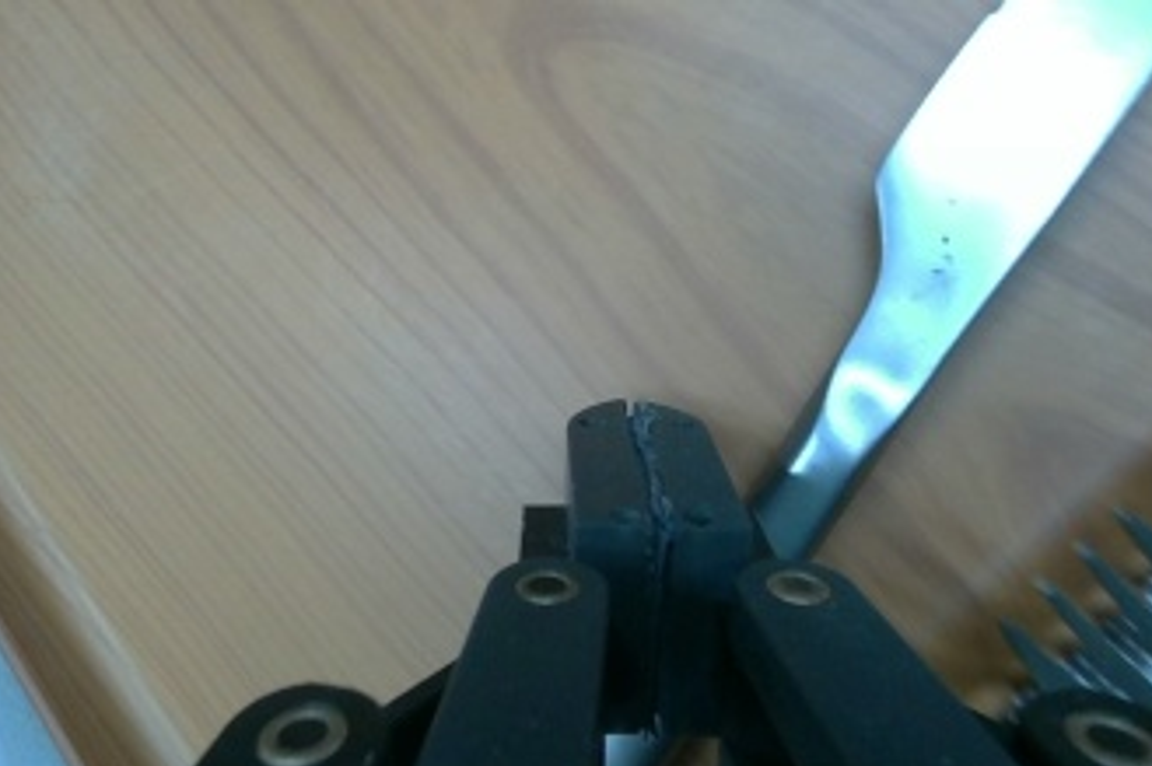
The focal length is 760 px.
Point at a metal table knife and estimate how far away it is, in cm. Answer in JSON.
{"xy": [1048, 75], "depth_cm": 9.8}
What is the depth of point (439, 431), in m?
0.123
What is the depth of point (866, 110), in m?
0.106
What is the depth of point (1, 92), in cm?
16.5
